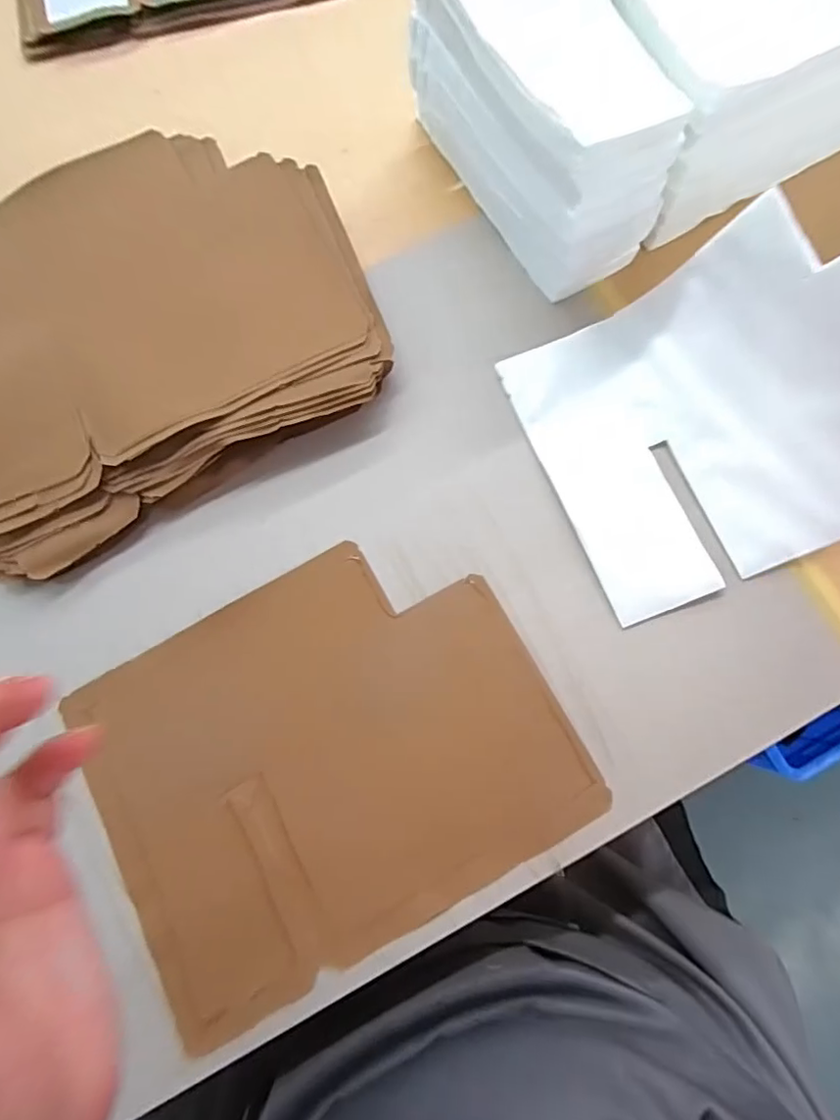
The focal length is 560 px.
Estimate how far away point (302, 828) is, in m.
0.299
